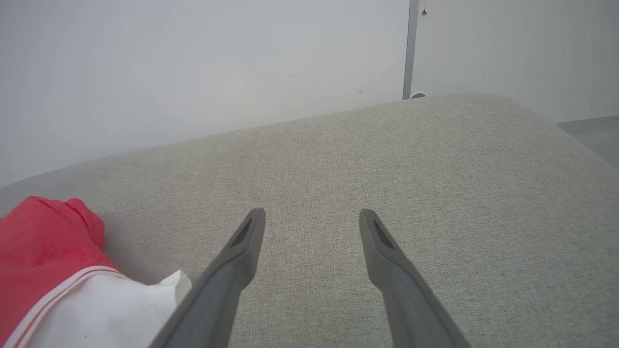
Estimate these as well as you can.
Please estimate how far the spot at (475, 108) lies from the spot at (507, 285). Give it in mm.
278 mm
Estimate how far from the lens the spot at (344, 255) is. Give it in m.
0.209 m
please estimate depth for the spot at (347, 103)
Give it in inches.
23.0 in
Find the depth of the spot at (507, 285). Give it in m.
0.172 m
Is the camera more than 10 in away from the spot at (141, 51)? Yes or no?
Yes
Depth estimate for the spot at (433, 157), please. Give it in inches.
11.0 in
